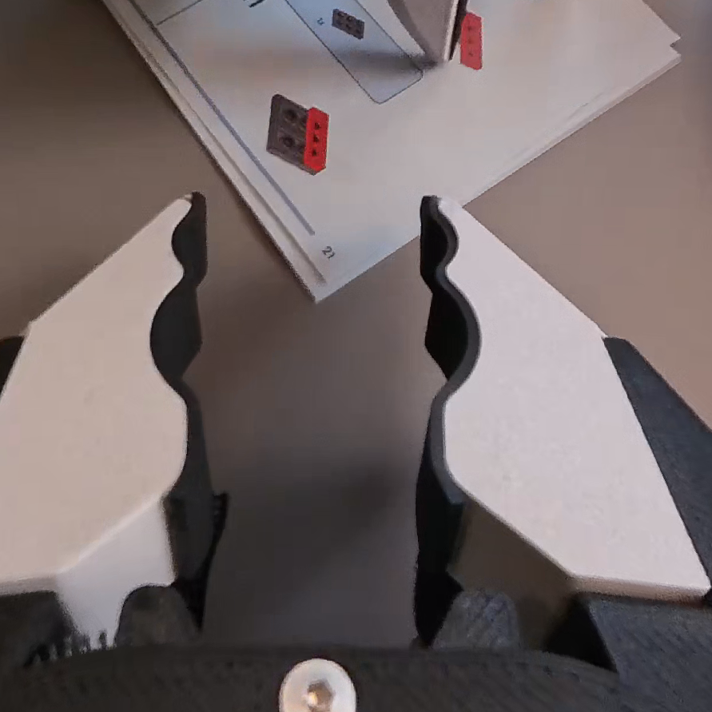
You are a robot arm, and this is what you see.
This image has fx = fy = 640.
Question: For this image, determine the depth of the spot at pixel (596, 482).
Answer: 7.8 cm.

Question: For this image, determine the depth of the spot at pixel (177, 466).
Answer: 7.5 cm.

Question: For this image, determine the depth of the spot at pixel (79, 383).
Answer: 8.3 cm.

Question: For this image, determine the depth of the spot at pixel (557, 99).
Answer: 17.5 cm.

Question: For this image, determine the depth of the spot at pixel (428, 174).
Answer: 17.0 cm.

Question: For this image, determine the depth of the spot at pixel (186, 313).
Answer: 10.6 cm.

